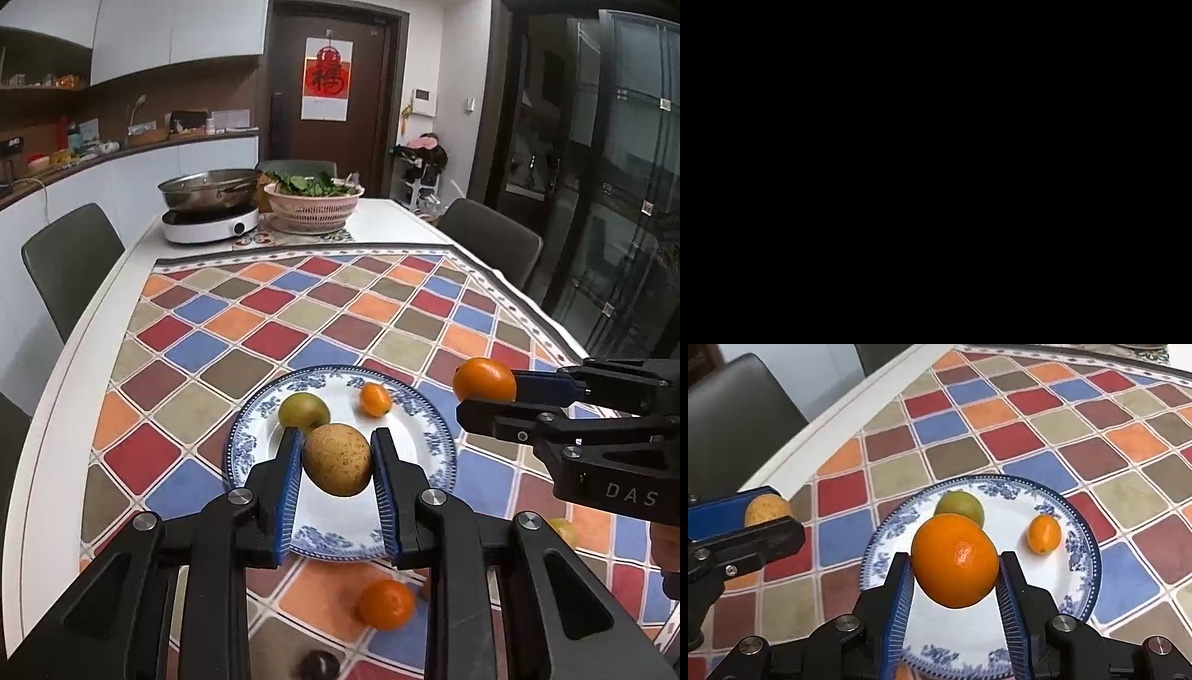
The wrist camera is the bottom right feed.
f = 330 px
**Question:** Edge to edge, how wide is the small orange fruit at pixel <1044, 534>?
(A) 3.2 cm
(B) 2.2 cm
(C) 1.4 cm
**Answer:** (A) 3.2 cm

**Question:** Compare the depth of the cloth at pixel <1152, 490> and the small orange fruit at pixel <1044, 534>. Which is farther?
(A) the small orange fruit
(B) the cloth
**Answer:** (B) the cloth

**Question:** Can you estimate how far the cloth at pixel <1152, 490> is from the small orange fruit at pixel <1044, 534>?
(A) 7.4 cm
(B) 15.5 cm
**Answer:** (B) 15.5 cm

